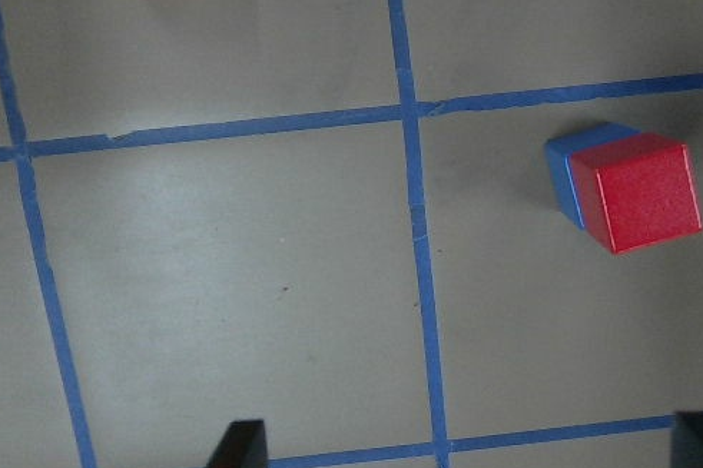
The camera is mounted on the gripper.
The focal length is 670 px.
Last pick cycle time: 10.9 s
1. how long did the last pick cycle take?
The last pick cycle took 10.9 s.
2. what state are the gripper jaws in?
Open, fingers wide apart
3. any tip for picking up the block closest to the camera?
Grip it on two opposite sides and lift gently so you don't knock the one next to it.
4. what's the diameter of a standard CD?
A standard CD is 120 mm in diameter.
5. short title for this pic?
Red and blue blocks on a taped grid
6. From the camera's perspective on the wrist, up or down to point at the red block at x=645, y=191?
up
